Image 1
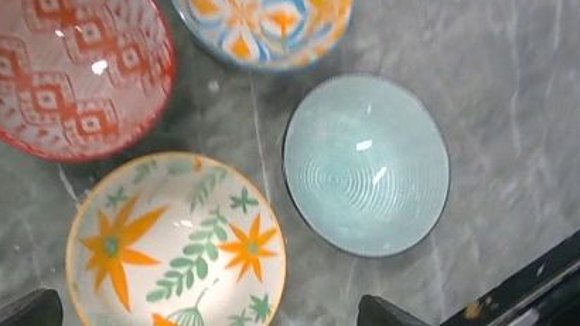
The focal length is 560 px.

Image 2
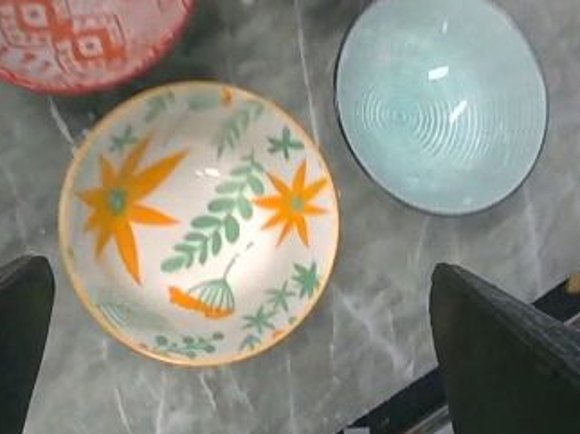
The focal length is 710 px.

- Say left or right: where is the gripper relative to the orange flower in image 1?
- Right.
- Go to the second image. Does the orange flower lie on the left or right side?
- Left.
